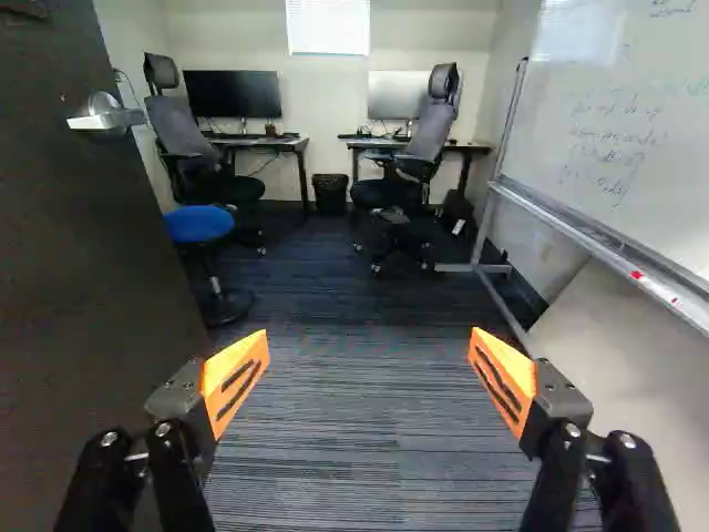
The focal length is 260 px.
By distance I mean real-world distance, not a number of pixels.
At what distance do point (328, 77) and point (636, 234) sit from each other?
260.4 cm

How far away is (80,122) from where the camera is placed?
0.44 metres

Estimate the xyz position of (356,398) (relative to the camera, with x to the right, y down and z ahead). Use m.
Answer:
(-0.032, 0.492, 1.073)

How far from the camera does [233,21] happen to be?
2167 mm

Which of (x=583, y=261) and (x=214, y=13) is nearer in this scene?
(x=583, y=261)

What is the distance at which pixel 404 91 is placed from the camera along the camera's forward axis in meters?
2.32

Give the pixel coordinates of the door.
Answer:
(78,277)

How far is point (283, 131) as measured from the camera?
2642 mm

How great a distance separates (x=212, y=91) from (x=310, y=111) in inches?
33.61

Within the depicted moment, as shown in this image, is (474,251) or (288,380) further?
(474,251)

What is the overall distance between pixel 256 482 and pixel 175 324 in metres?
0.55

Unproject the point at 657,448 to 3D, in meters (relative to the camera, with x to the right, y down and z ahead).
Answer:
(0.832, 0.485, 0.712)

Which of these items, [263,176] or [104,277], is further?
[263,176]

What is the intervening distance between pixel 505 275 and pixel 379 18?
91.01 inches

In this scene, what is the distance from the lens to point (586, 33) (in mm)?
861

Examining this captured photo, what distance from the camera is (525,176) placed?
1.23 metres

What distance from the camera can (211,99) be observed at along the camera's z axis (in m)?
2.34

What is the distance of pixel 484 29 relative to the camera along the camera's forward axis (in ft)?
7.19
